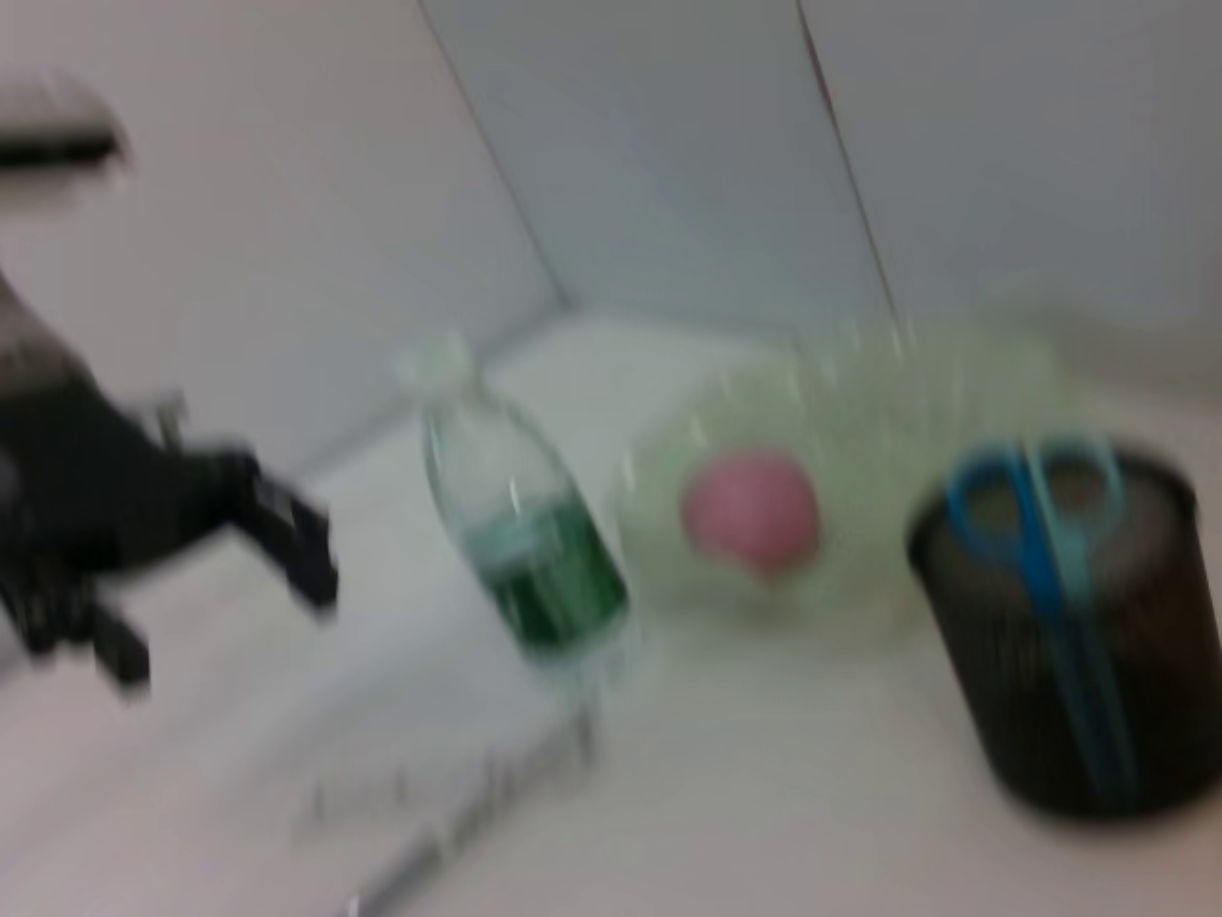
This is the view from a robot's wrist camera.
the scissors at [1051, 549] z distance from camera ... 0.363 m
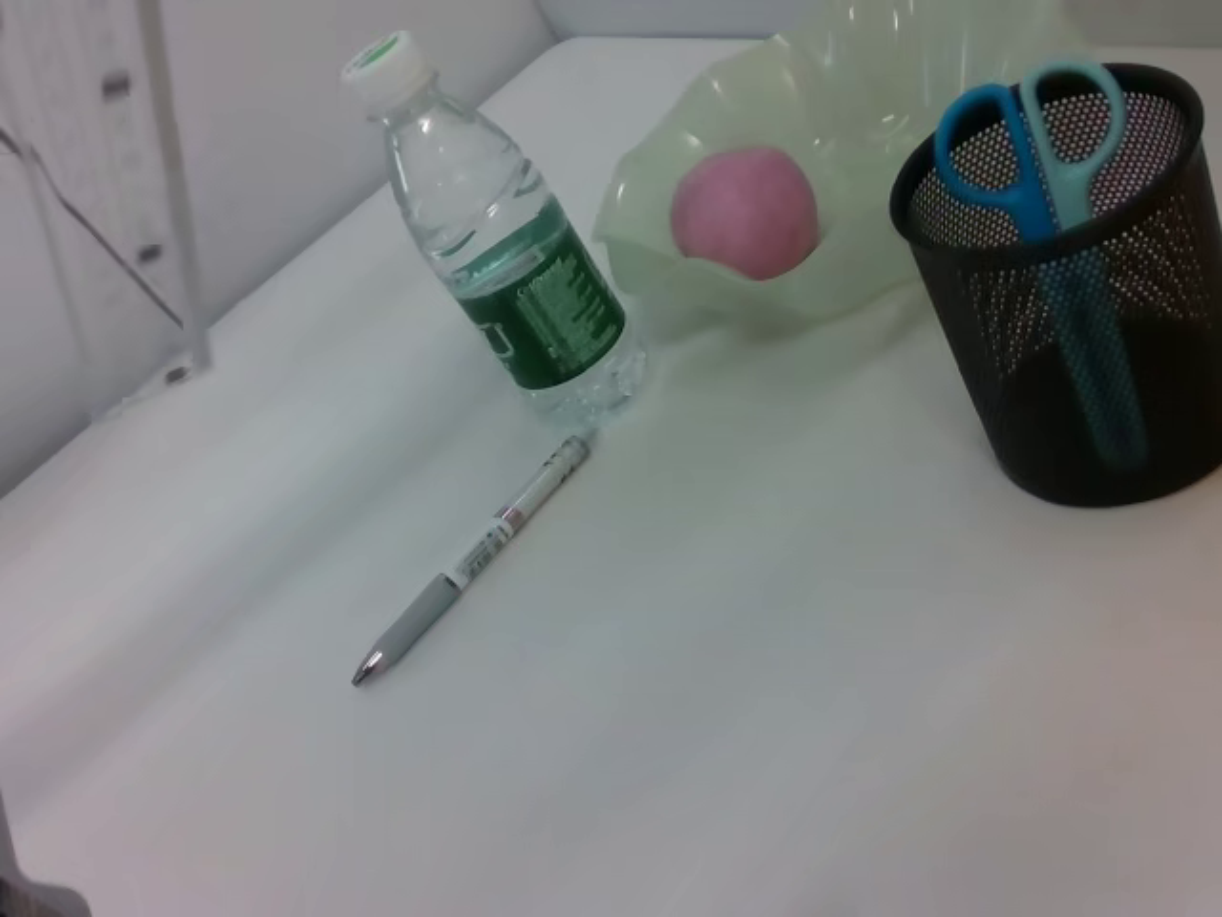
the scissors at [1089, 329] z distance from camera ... 0.310 m
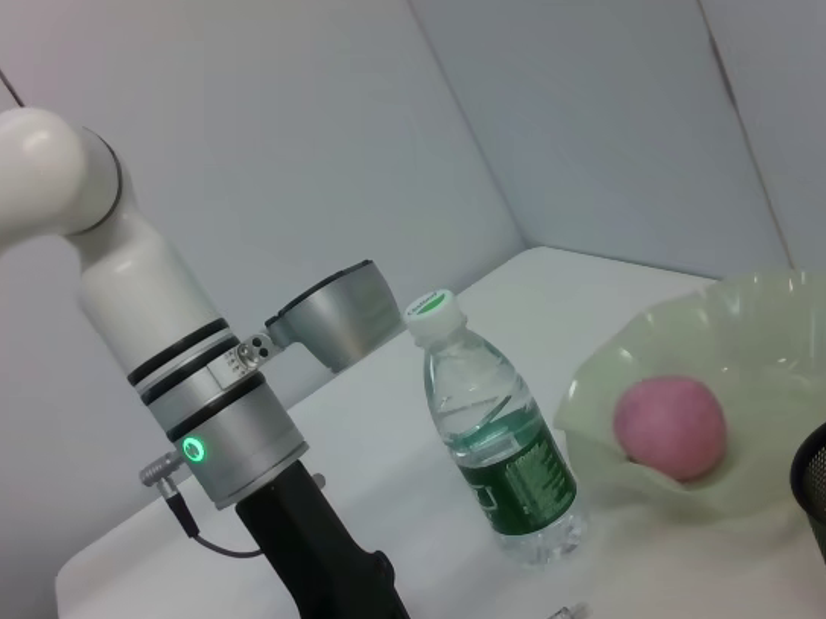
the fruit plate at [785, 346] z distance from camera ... 0.607 m
